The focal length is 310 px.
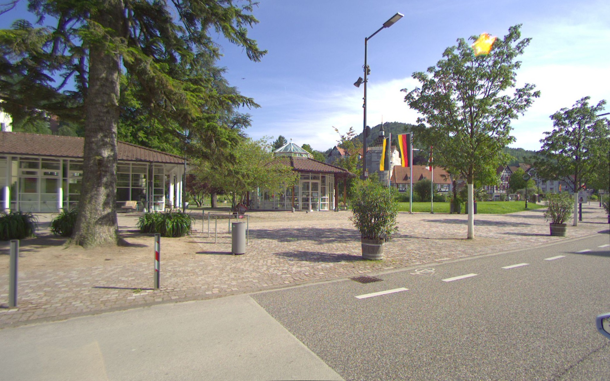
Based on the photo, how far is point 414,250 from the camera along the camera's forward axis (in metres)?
8.91

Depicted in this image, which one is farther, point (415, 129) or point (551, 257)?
point (415, 129)

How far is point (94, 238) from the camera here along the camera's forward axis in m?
8.00

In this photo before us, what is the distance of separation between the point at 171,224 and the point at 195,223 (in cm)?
334

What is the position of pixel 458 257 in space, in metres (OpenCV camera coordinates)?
(3.92, 1.61, 8.13)

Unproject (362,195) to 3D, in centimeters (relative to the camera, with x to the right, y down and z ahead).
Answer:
(141, 6, 792)

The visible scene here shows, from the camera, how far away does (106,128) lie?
27.6ft

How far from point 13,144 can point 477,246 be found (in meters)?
23.7

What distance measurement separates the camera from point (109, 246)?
8.00 metres

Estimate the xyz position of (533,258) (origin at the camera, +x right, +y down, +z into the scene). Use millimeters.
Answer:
(5674, 1576, 7840)

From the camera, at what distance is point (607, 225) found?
57.1 ft

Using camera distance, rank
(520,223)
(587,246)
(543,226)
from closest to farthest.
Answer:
(587,246) < (543,226) < (520,223)

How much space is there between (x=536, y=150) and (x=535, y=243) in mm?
11882

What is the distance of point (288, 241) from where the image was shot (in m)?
9.91

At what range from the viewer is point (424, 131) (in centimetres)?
1106

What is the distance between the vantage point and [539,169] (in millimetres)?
18140

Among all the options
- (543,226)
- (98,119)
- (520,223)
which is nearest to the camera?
(98,119)

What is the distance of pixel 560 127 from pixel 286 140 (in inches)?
824

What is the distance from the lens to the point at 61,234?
951 cm

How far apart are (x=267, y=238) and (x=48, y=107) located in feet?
24.3

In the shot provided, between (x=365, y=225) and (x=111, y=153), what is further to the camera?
(x=111, y=153)

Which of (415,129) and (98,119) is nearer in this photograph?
(98,119)

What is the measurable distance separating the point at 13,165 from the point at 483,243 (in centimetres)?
2463
